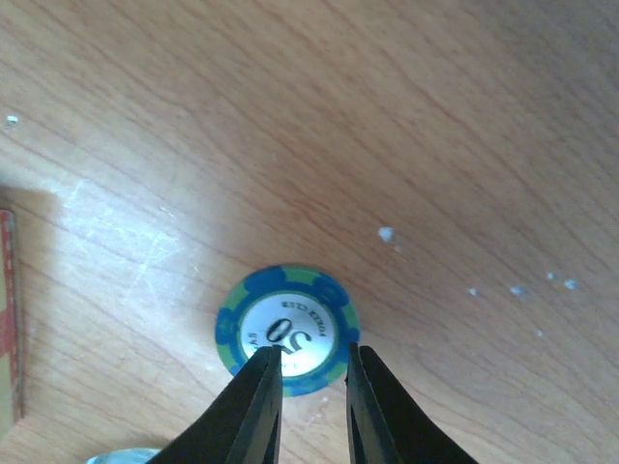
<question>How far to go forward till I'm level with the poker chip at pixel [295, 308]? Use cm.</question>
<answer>Approximately 1.1 cm</answer>
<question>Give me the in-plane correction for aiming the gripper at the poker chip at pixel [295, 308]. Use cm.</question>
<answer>Left by 0.5 cm, up by 0.9 cm</answer>
